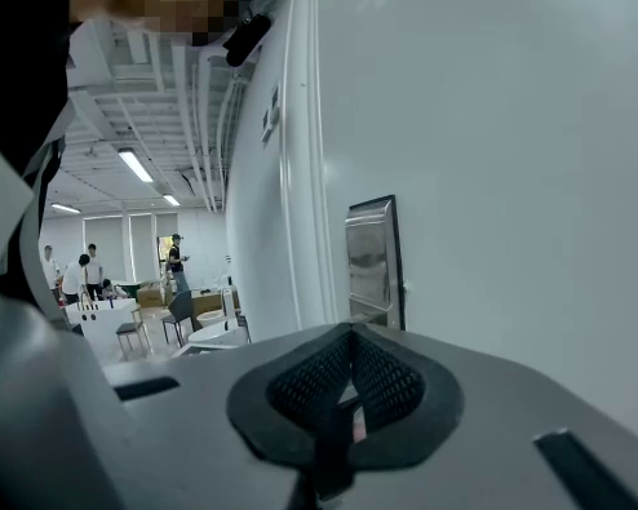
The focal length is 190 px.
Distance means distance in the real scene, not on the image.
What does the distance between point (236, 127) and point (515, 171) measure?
2.155 m

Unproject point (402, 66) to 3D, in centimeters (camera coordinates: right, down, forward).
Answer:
(7.1, -17.6, 12.0)

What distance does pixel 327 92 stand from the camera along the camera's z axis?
0.768ft

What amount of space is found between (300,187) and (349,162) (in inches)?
4.60

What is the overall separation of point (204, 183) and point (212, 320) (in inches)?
88.85

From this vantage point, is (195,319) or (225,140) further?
(195,319)

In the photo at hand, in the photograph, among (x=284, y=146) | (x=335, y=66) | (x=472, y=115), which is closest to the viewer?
(x=472, y=115)

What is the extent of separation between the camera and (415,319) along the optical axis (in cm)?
16.0

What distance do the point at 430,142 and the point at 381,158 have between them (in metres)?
0.056

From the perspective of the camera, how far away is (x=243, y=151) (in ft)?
3.762

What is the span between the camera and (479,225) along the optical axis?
100mm

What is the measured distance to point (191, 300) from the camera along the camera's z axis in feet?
9.127

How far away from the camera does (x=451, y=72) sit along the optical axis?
86 millimetres

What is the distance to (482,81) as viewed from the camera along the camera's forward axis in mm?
70

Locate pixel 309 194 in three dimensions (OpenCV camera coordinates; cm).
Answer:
(-1.7, -9.4, 29.5)

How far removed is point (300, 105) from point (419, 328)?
37.8 cm

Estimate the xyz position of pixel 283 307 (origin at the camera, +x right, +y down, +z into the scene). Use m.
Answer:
(-0.106, 0.156, 0.576)

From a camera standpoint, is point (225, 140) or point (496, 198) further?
point (225, 140)

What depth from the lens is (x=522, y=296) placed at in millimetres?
81

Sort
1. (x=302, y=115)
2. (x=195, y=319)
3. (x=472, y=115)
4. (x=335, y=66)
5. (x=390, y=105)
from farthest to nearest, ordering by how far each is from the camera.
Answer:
(x=195, y=319)
(x=302, y=115)
(x=335, y=66)
(x=390, y=105)
(x=472, y=115)

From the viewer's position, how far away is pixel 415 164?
0.136 meters

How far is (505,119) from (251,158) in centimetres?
97.6

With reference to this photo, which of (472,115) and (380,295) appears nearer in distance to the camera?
(472,115)
